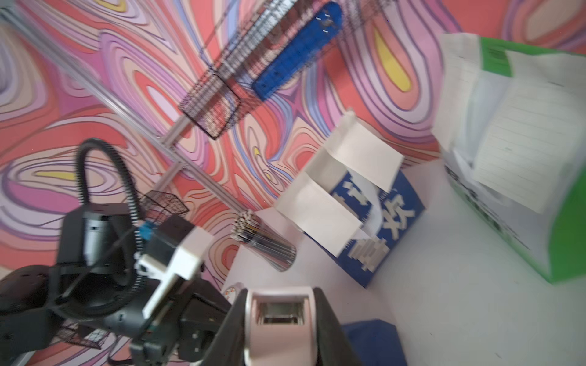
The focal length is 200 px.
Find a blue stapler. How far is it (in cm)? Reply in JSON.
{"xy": [298, 50], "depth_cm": 29.7}
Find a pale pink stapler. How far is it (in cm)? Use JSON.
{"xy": [278, 329], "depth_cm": 8.1}
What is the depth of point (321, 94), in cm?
49.9
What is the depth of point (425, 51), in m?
0.383
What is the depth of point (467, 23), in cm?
34.0
